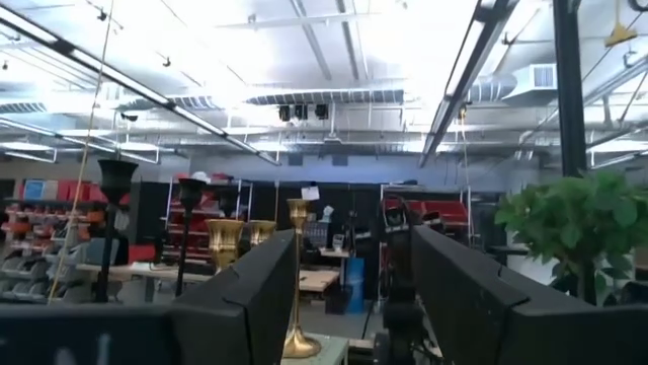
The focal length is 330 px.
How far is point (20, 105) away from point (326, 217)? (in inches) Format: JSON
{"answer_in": 168.1}

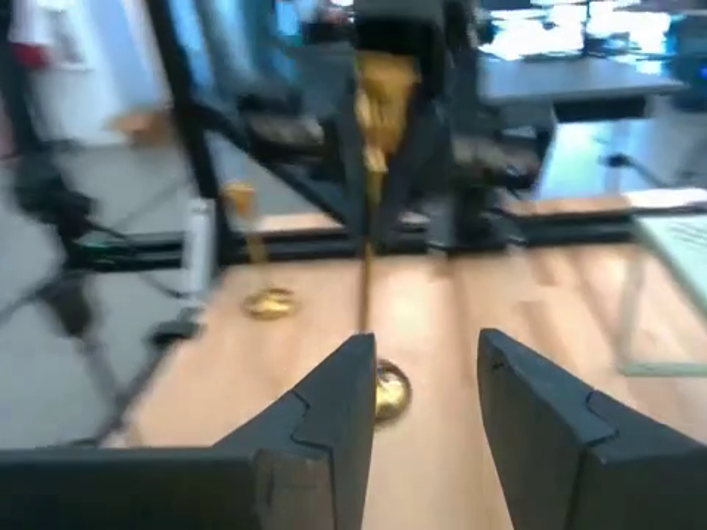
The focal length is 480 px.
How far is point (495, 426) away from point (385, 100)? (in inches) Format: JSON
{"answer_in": 8.7}

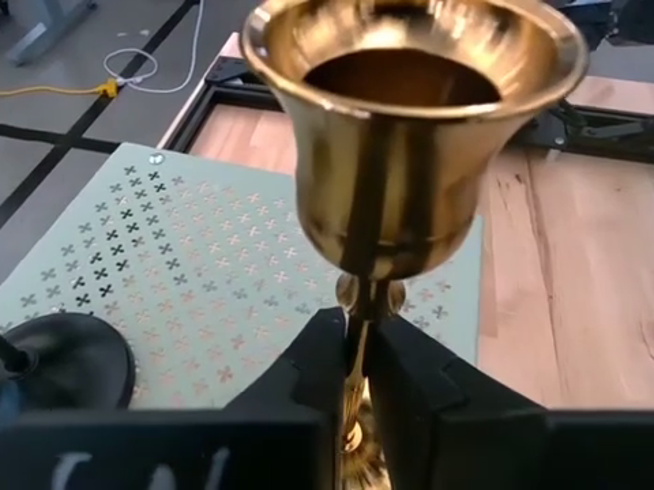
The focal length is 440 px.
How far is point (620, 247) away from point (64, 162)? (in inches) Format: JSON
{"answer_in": 73.9}

